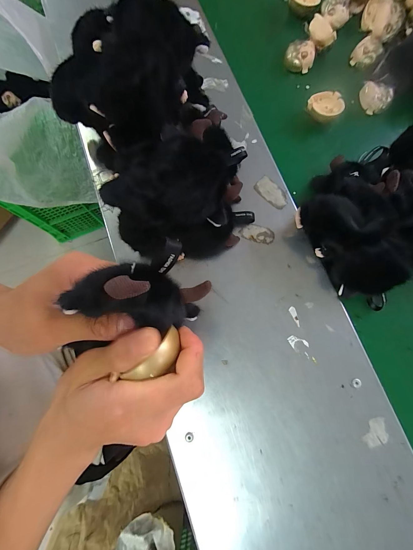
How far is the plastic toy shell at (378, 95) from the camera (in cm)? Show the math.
Opposite edges: (358, 97), (393, 97)
Physical size ≈ 5.3 cm
Size in pixels = 393 − 358 = 35 px
Focal length ≈ 240 px
Distance = focal length × physical size / size in pixels = 240 × 5.3 / 35 = 36.3 cm
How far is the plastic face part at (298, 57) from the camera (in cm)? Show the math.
Opposite edges: (302, 40), (302, 74)
Physical size ≈ 5.5 cm
Size in pixels = 74 − 40 = 34 px
Distance = focal length × physical size / size in pixels = 240 × 5.5 / 34 = 38.8 cm
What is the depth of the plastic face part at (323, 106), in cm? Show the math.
Opposite edges: (306, 106), (345, 106)
Physical size ≈ 5.8 cm
Size in pixels = 345 − 306 = 39 px
Distance = focal length × physical size / size in pixels = 240 × 5.8 / 39 = 35.7 cm
